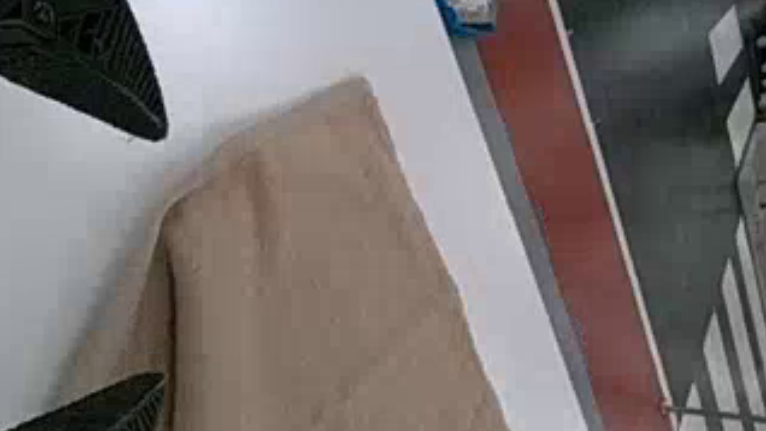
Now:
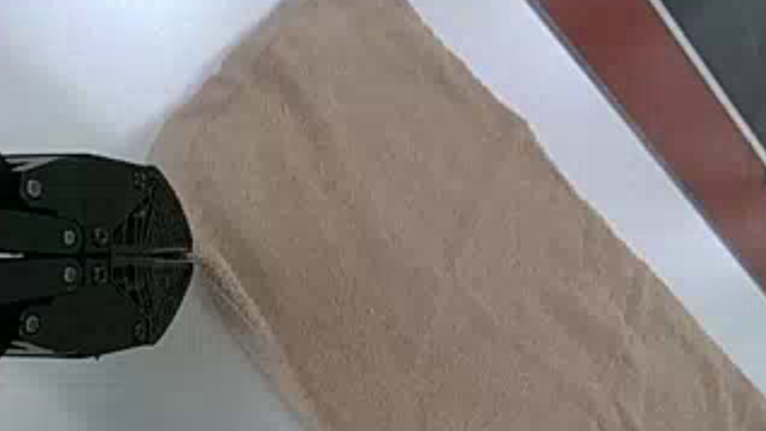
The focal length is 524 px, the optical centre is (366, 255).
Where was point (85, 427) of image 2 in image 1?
out of view
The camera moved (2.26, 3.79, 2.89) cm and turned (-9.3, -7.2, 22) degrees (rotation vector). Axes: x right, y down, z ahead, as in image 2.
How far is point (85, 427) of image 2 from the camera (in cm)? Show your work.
Same point in image 1: out of view, so can't triangulate
Estimated depth ≈ 23.0 cm
